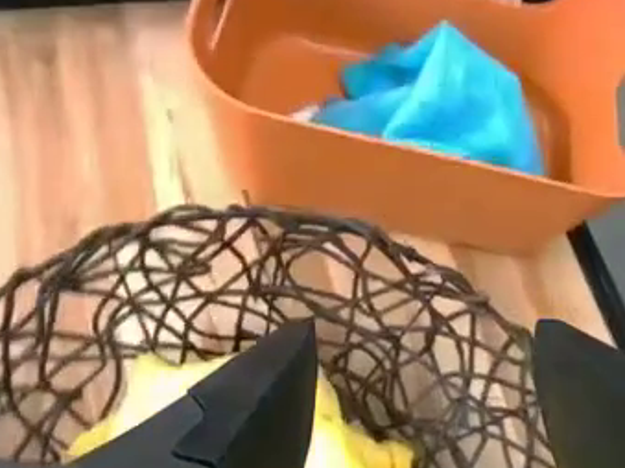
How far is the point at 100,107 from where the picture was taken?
42.5 centimetres

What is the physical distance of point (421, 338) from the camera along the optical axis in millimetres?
370

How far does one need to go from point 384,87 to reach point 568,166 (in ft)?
0.457

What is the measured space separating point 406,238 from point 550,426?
30.8cm

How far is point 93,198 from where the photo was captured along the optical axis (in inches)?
15.58

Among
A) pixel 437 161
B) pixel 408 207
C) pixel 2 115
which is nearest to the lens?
pixel 437 161

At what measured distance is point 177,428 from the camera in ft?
0.219

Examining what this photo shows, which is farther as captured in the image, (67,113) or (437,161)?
(67,113)

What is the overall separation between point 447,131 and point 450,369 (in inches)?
5.78

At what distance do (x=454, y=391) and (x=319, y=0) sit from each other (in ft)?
0.928

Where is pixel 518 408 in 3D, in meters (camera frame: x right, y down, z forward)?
(0.126, 0.106, 0.349)

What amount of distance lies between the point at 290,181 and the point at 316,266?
7.2 centimetres

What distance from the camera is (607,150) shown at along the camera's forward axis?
1.181 ft

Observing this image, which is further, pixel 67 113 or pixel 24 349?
pixel 67 113

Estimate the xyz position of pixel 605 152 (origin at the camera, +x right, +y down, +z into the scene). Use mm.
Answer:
(186, -52, 362)

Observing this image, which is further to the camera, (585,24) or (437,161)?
(585,24)

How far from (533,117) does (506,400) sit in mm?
209

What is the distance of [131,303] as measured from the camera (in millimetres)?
355

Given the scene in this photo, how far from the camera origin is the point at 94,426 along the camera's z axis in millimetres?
328

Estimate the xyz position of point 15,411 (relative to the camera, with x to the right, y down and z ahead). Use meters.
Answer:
(-0.154, 0.093, 0.327)

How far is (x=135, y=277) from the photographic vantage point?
36.5 centimetres

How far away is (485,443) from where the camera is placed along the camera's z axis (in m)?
0.338

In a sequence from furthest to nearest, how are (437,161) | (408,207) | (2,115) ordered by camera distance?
1. (2,115)
2. (408,207)
3. (437,161)
